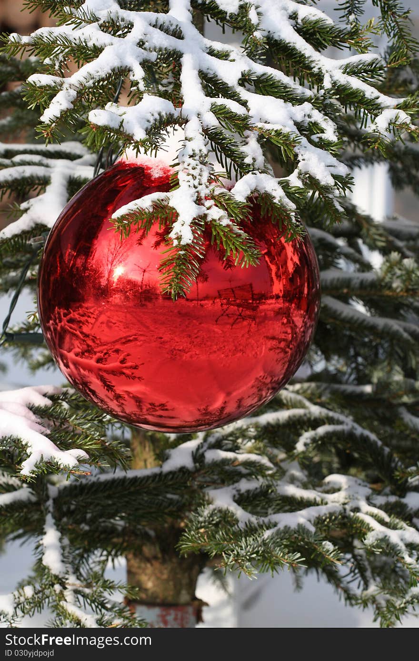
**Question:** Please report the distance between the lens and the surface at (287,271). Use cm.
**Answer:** Maybe 68.8 cm.

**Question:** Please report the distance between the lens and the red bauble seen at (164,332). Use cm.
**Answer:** Maybe 66.6 cm.

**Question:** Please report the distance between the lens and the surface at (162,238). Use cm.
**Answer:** Maybe 65.6 cm.

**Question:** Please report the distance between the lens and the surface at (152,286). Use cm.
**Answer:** Maybe 66.0 cm.

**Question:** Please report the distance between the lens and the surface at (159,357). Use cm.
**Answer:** Maybe 67.3 cm.

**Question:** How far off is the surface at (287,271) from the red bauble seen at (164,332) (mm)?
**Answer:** Roughly 100 mm.

